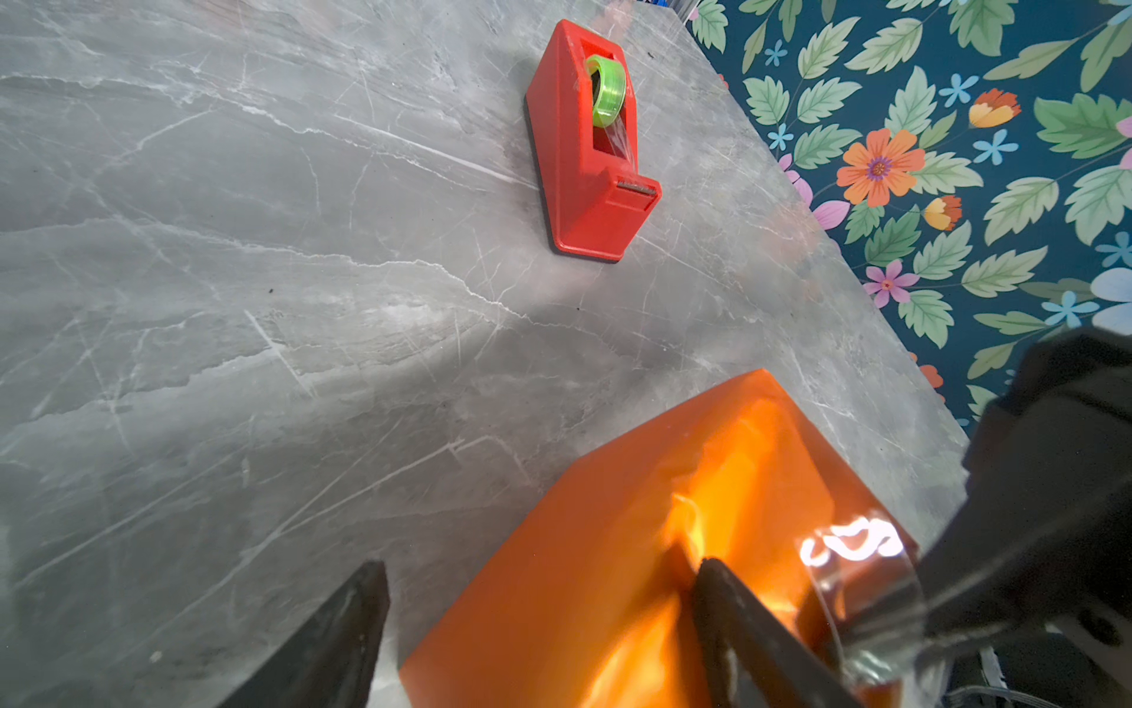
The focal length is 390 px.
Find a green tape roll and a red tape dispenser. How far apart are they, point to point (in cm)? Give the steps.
Green tape roll: pixel (607, 72), depth ≈ 27.4 cm
Red tape dispenser: pixel (603, 200), depth ≈ 25.6 cm
Difference across the image ≈ 9.1 cm
Depth difference = 27.4 − 25.6 = 1.8 cm
Total distance = √(difference across the image² + depth difference²) = √(9.1² + 1.8²) = 9.3 cm
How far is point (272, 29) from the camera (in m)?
0.258
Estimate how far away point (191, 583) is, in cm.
14.9
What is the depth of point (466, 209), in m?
0.273
